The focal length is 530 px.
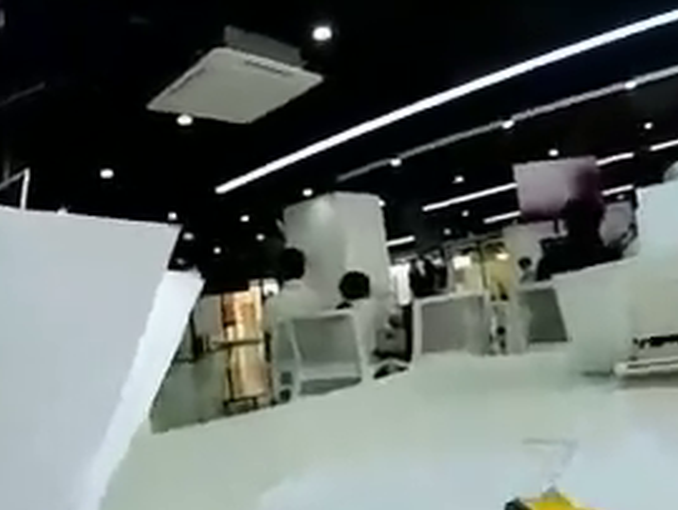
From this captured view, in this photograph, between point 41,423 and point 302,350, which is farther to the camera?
point 302,350

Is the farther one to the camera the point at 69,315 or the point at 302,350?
the point at 302,350

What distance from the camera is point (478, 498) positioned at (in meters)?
0.317

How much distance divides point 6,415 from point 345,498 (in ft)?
0.793

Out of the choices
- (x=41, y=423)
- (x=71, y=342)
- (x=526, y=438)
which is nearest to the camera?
(x=41, y=423)

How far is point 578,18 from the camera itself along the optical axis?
3.883 metres

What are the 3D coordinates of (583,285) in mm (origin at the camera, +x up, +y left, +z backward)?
(-37, -337, -667)

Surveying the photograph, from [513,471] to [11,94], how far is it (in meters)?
0.823

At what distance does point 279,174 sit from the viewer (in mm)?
5726

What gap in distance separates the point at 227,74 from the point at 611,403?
320.0 cm

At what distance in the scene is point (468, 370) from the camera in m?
0.953

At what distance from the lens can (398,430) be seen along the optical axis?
553 millimetres

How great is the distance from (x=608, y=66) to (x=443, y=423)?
526.7 cm

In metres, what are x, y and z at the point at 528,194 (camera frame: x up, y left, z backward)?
(0.365, -1.182, -3.110)

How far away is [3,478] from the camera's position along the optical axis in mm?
179

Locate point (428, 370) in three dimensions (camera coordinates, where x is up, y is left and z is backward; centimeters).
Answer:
(-22.2, -18.1, -101.8)

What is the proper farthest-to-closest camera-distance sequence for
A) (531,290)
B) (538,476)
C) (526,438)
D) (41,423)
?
(531,290), (526,438), (538,476), (41,423)

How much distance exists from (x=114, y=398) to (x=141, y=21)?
3.416 m

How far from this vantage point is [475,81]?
427.7 centimetres

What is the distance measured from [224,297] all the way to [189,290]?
16.222 feet

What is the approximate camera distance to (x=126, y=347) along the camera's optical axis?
0.223m

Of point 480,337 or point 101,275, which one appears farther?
point 480,337

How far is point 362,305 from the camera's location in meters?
3.027
